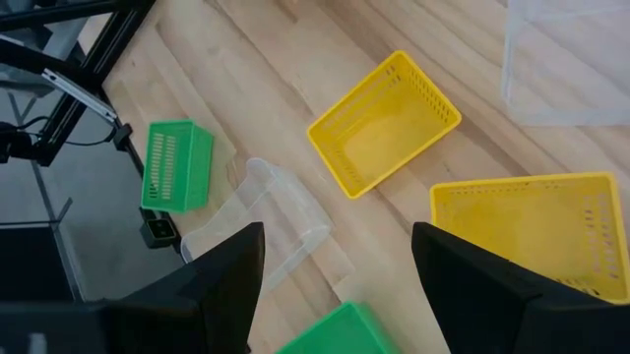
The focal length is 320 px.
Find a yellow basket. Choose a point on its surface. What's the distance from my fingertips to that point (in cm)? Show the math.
Where the fingertips would meet: at (342, 233), depth ≈ 10.9 cm
Yellow basket: at (395, 114), depth ≈ 41.9 cm
Forward = object depth - fingertip depth = 41.9 - 10.9 = 31.0 cm
Right of the fingertips ≈ 9.9 cm
Down from the fingertips ≈ -10.4 cm
Total distance = √(forward² + right² + down²) = √(31.0² + 9.9² + (-10.4)²) = 34.2 cm
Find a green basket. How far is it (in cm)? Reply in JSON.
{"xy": [175, 182], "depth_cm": 59.8}
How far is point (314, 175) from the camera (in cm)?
46.8
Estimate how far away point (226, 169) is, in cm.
54.6
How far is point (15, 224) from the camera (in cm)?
215.8
